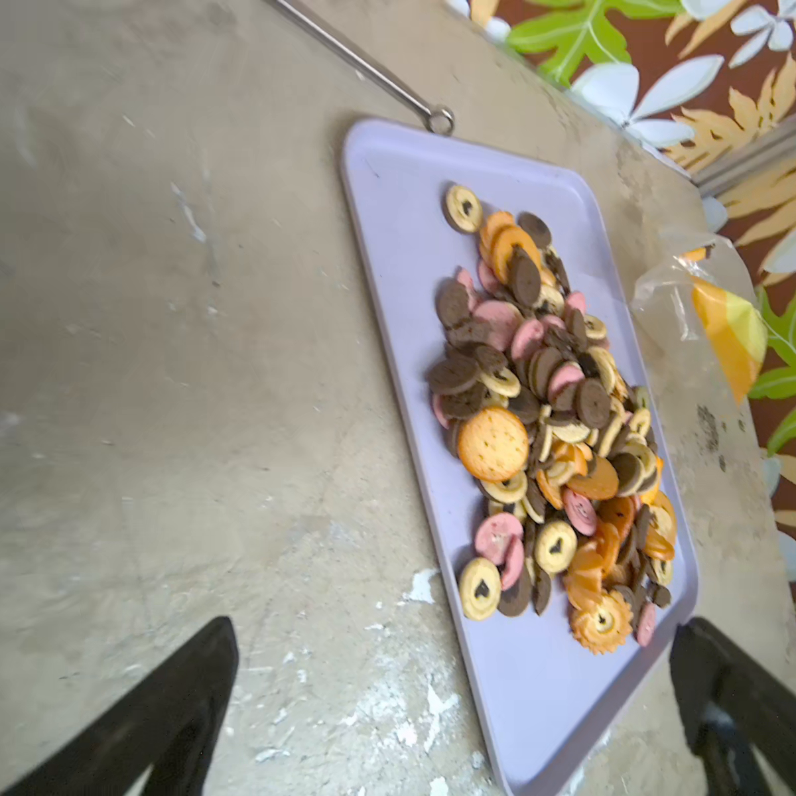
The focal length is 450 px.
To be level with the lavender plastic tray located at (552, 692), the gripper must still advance 0.11 m.
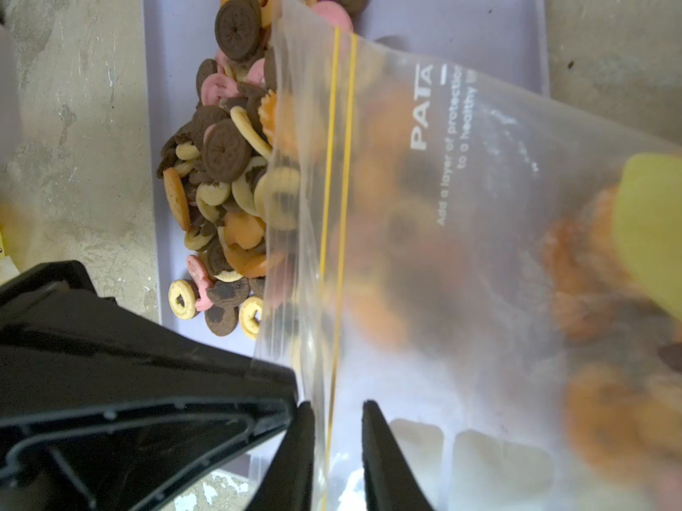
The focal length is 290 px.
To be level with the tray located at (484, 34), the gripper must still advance 0.11 m.
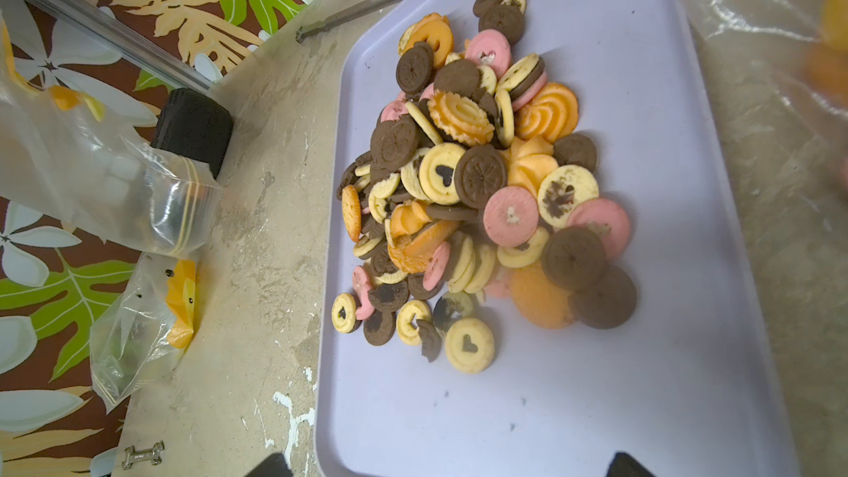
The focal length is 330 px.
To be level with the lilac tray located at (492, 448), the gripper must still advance 0.06 m.
